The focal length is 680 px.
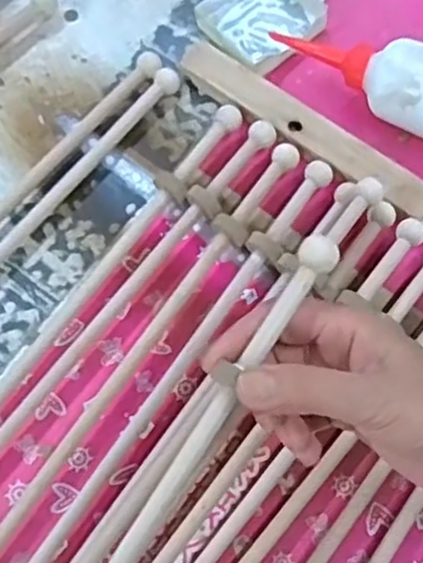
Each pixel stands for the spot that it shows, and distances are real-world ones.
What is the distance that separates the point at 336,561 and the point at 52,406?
0.21m

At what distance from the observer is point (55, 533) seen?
429 mm

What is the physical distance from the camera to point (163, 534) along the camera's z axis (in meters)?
0.42

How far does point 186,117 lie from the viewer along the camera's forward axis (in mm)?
527

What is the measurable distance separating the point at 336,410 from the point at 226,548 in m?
0.16

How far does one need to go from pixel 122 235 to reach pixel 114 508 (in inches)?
7.38

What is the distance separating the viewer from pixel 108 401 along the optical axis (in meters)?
0.46

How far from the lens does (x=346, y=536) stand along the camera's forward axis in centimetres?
40.6

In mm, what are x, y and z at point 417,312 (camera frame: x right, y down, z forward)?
(140, 21, 450)

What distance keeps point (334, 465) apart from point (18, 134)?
0.33 m

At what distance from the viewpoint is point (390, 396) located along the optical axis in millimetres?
300

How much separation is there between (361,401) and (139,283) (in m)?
0.22

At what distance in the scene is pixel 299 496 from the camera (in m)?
0.42

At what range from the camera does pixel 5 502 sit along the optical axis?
17.41 inches

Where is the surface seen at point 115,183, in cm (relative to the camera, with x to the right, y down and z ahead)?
(-6.7, -6.8, 51.2)

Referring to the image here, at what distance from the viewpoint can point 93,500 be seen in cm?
43.3

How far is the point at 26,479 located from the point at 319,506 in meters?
0.19

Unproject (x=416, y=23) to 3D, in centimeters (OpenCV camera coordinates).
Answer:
(16.0, -19.9, 53.4)
